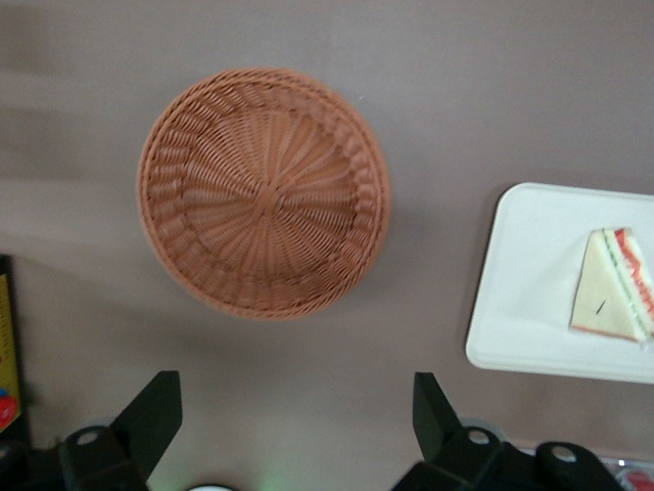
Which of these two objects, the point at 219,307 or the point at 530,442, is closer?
the point at 219,307

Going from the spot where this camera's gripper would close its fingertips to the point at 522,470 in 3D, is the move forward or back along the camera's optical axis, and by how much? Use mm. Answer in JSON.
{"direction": "back", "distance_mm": 65}

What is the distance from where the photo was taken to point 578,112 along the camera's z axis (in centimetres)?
47.4

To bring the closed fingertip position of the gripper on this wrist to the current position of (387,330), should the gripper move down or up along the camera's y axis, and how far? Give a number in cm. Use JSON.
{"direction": "down", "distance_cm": 6.1}

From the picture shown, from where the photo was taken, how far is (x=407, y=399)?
0.597m

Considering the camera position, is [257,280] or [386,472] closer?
[257,280]

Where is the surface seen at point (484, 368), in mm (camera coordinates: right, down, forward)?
(227, 172, 578)

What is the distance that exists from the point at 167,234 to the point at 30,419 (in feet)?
1.363

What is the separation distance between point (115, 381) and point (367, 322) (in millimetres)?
390

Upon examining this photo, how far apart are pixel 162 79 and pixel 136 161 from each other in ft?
0.347

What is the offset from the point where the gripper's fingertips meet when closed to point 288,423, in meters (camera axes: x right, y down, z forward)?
(-0.052, 0.216, 0.451)

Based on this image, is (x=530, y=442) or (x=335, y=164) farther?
(x=530, y=442)

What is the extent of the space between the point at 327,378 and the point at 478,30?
0.495 metres

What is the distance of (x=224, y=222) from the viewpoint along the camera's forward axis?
507 millimetres

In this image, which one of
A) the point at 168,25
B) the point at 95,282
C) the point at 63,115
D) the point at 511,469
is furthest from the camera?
the point at 95,282

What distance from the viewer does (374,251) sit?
46.6 centimetres

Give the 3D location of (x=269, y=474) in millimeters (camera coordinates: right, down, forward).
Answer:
(-99, 364, 644)

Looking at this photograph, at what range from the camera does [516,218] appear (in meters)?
0.511

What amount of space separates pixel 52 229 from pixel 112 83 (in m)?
0.212

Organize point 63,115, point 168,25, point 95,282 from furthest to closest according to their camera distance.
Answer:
point 95,282 > point 63,115 > point 168,25

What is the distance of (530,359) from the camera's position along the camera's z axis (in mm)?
572

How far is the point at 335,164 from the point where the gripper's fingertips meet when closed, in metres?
0.356

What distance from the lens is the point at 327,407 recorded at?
1.981ft

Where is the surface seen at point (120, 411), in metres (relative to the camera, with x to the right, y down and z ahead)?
(-0.326, 0.250, 0.613)

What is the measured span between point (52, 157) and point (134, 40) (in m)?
0.182

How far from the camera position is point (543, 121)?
0.477 metres

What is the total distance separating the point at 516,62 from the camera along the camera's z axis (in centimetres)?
46.0
